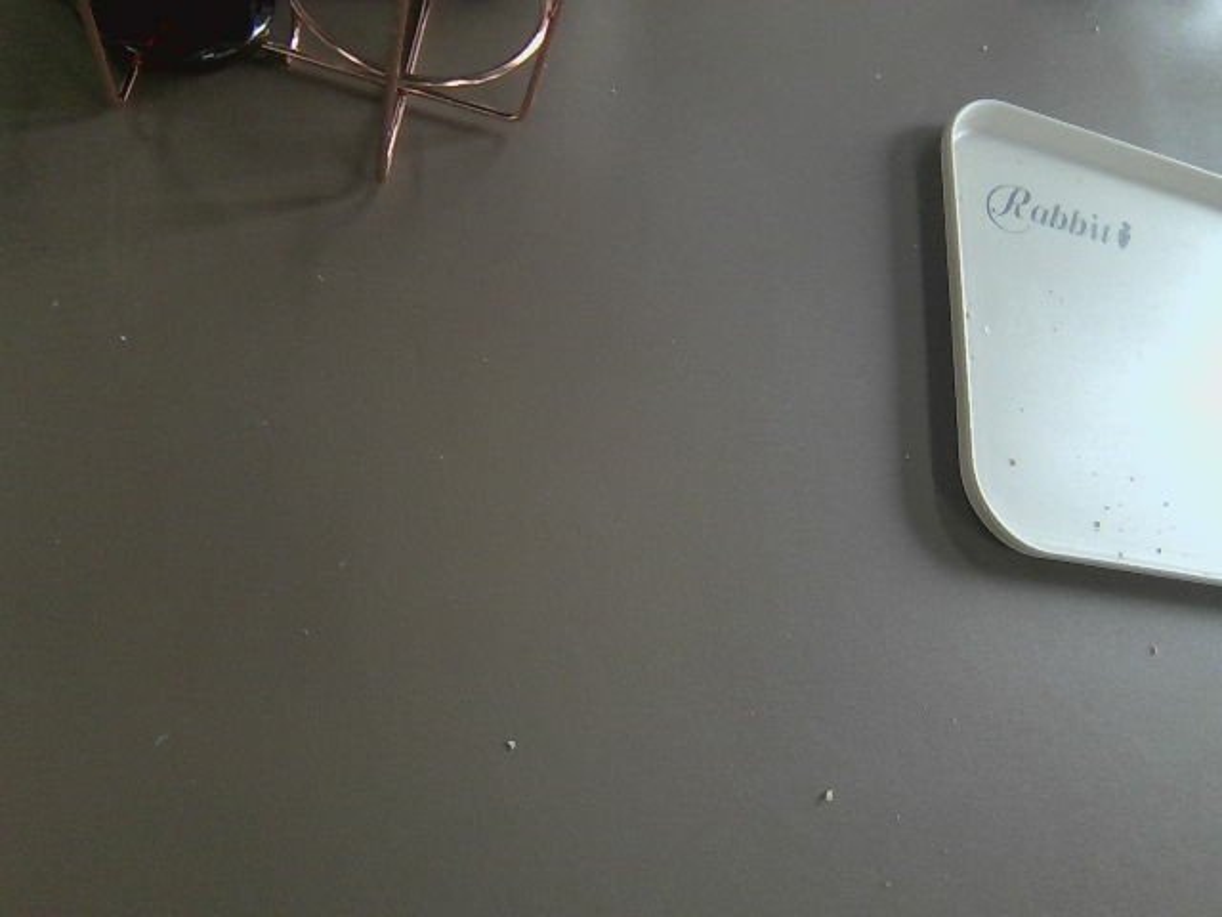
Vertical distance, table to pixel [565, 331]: 0.0 inches
